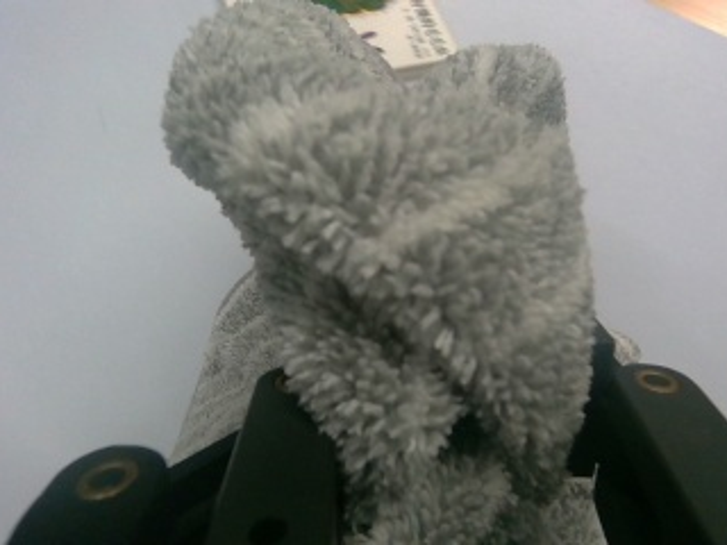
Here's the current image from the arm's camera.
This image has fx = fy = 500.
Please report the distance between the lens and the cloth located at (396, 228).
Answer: About 6.3 cm.
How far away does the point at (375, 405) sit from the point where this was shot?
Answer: Around 6.4 cm.
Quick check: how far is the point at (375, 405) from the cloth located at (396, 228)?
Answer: roughly 2.3 cm
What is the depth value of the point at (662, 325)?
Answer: Somewhere near 22.3 cm.
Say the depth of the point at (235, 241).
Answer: Approximately 24.5 cm.
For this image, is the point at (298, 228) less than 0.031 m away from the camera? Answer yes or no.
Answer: No
